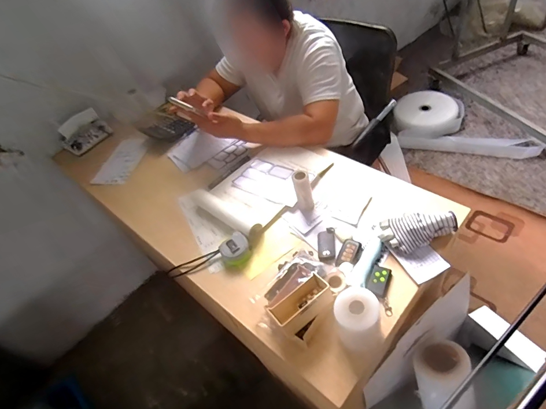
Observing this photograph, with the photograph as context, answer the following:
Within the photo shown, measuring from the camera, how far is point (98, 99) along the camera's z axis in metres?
1.248

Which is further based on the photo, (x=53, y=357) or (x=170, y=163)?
(x=53, y=357)

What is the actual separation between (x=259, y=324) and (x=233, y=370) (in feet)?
2.926

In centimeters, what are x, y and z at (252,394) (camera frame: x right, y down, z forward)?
(-7.5, 75.1, 138.7)

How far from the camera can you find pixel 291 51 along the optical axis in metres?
1.020

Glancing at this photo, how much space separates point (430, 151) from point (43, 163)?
1.744 meters

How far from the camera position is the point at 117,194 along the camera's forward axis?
1006 millimetres

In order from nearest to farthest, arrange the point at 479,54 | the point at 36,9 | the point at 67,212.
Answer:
the point at 36,9 < the point at 67,212 < the point at 479,54

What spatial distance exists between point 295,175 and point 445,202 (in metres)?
0.340

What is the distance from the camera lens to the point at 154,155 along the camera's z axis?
1.103 metres

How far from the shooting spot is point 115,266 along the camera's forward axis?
1637 millimetres

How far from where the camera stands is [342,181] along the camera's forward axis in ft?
2.879

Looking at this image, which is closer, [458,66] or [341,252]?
[341,252]

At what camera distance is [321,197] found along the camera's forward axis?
2.773ft

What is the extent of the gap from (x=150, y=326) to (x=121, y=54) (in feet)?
3.386

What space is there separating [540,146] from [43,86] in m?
2.146

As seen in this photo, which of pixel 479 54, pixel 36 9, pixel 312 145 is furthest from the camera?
pixel 479 54

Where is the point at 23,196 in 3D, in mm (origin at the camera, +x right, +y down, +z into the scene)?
(-846, -26, 1290)

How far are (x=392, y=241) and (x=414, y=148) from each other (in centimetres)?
137.8

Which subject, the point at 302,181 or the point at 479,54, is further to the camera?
the point at 479,54

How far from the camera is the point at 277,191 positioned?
0.888 m

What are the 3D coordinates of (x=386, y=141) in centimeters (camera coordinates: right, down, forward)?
(49.3, -27.2, 146.5)

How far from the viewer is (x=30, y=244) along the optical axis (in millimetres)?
1404
